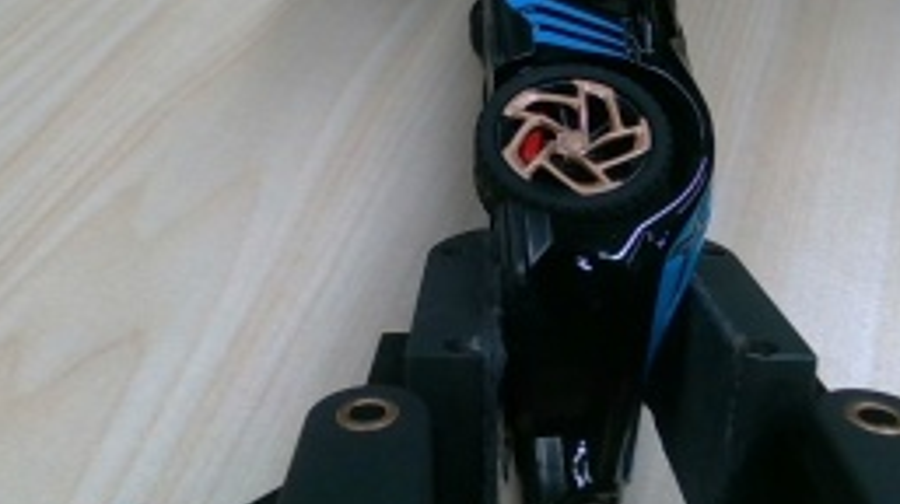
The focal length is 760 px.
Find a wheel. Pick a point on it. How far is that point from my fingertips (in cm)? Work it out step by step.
Where the fingertips would meet: at (576, 285), depth ~ 11.2 cm
Wheel: at (572, 127), depth ~ 8.5 cm
Ahead = object depth - fingertip depth = 8.5 - 11.2 = -2.7 cm
Right of the fingertips ~ -0.3 cm
Down from the fingertips ~ -1.9 cm
Straight-line distance = sqrt(ahead**2 + right**2 + down**2) = sqrt((-2.7)**2 + (-0.3)**2 + (-1.9)**2) = 3.3 cm
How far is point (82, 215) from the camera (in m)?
0.16
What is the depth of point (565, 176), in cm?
8.0
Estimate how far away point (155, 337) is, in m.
0.14
